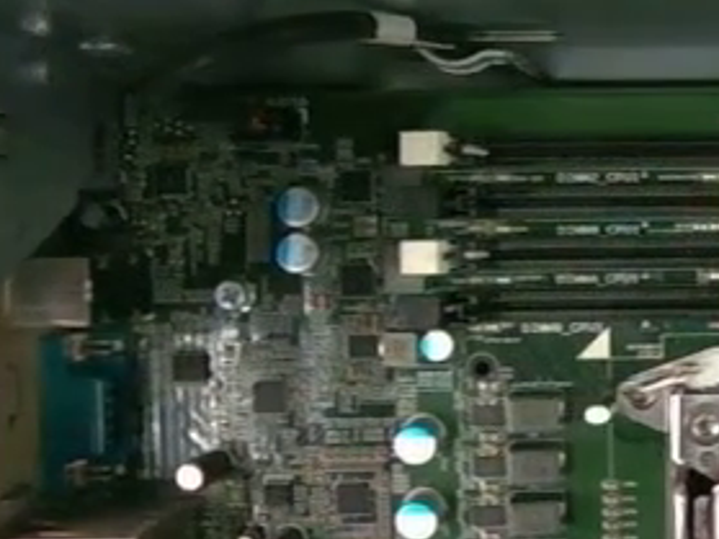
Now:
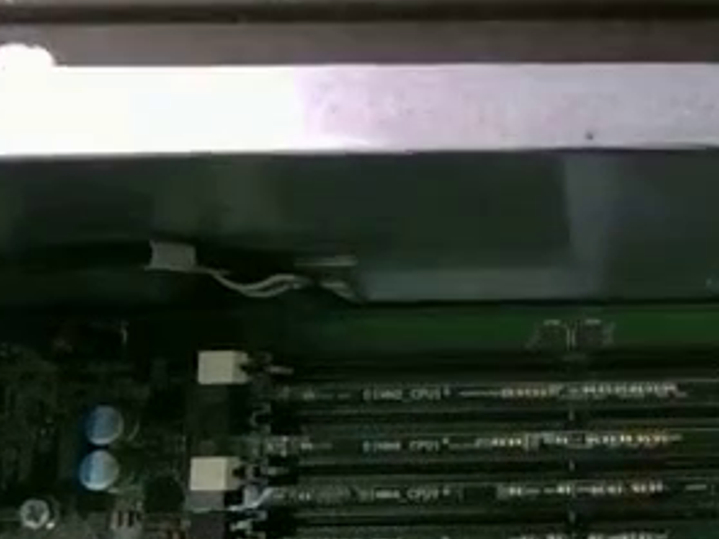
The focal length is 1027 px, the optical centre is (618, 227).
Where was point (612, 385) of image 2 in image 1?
out of view
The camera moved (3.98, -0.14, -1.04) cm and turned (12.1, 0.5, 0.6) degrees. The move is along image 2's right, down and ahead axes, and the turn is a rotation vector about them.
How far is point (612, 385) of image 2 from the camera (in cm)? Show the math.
Match in image 1: out of view, so can't triangulate
Depth by eye ≈ 21.6 cm
